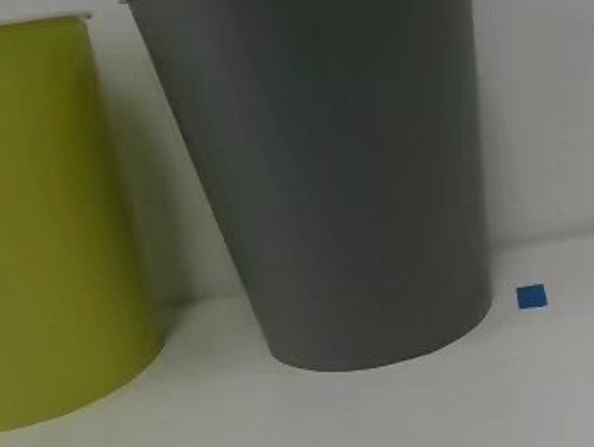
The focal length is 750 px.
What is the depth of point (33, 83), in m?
0.420
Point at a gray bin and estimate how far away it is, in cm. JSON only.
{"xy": [338, 137], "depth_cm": 39.2}
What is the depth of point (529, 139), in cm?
57.4
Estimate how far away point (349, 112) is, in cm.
38.7
